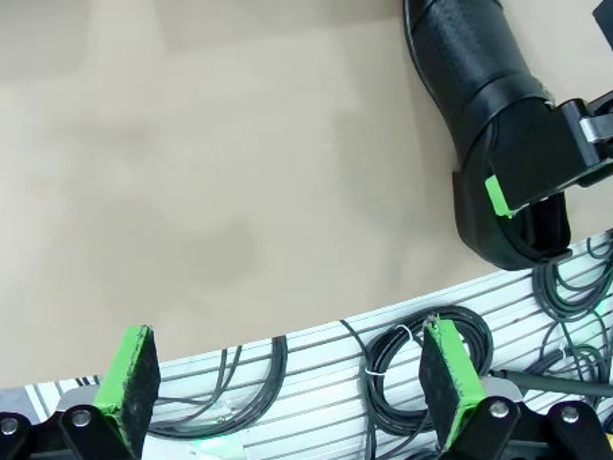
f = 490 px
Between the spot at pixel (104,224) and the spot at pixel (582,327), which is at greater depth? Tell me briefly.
Farther: the spot at pixel (582,327)
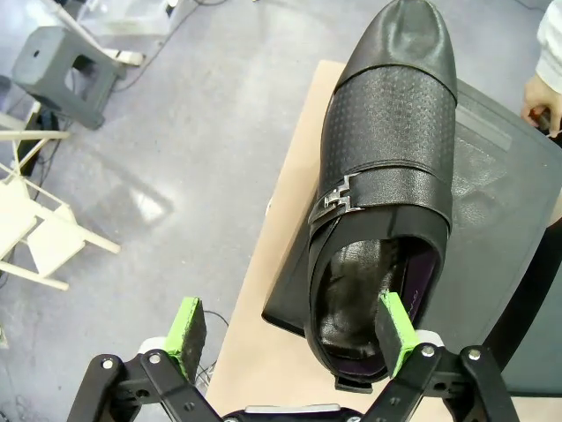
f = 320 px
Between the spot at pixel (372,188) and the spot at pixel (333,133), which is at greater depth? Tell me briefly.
Farther: the spot at pixel (333,133)
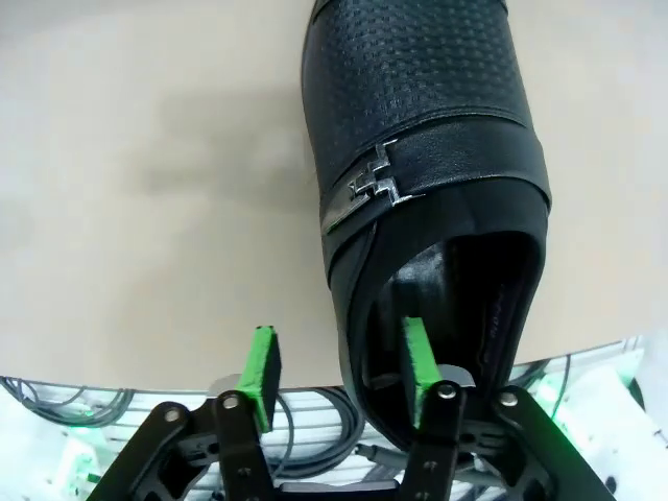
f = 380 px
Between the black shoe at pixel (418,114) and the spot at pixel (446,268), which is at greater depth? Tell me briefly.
Farther: the spot at pixel (446,268)
